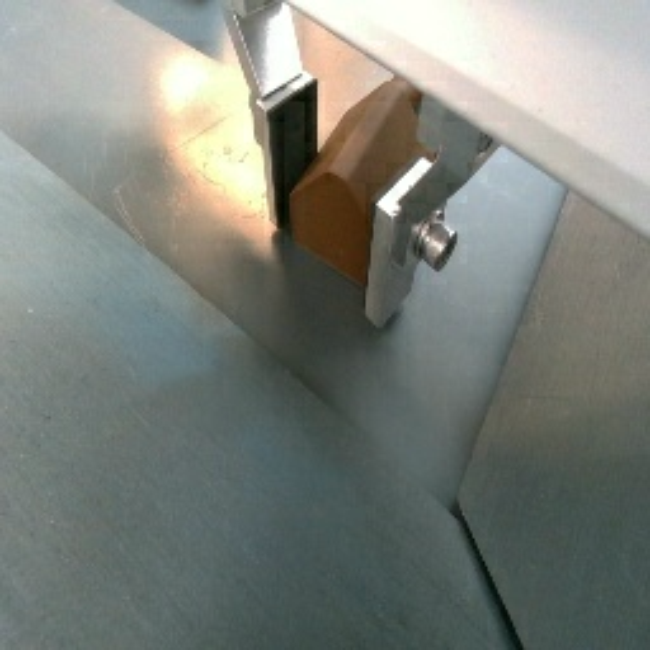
How far back from the lens is the spot at pixel (559, 483) (inches)? Return JSON.
Answer: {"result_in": 3.7}
How far back from the lens is the spot at pixel (521, 516) (inches)? Return JSON.
Answer: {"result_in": 3.8}
How far back from the lens is the spot at pixel (206, 272) (inches)? Return JSON.
Answer: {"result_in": 6.1}
How far back from the lens is the spot at pixel (59, 328) (inches)? Return JSON.
Answer: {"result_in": 3.7}
How far back from the lens is the spot at pixel (77, 448) (inches)? Return JSON.
Answer: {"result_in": 2.8}
